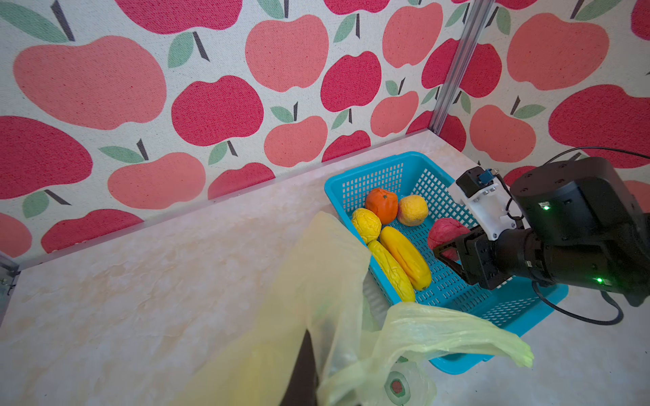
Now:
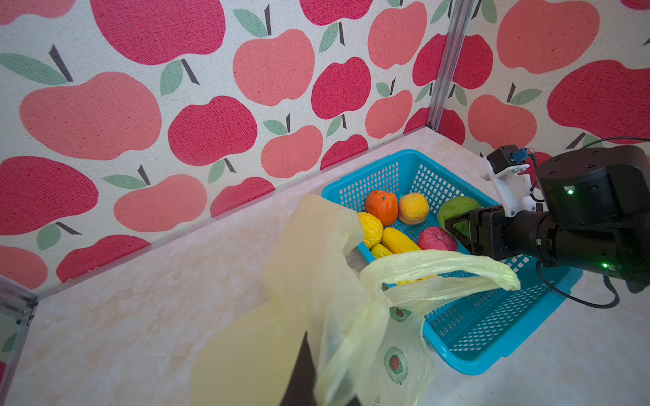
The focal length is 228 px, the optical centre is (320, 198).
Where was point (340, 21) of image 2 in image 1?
[358, 13]
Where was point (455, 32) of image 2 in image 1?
[467, 39]
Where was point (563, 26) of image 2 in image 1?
[574, 47]
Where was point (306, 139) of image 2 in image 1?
[311, 130]
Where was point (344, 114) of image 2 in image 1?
[351, 108]
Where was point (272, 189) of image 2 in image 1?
[272, 177]
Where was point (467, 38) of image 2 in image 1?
[478, 46]
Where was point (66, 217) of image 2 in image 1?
[56, 186]
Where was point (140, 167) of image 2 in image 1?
[139, 141]
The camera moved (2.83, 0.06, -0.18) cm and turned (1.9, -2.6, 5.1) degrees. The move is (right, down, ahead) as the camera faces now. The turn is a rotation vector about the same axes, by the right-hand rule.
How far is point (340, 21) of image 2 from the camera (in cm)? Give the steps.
In image 1: (358, 13)
Lens distortion: small, but non-square pixels can throw off triangulation
Depth by eye ~ 51.3 cm
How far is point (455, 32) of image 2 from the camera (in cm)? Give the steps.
In image 1: (467, 39)
Lens distortion: small, but non-square pixels can throw off triangulation
Depth by eye ~ 64.7 cm
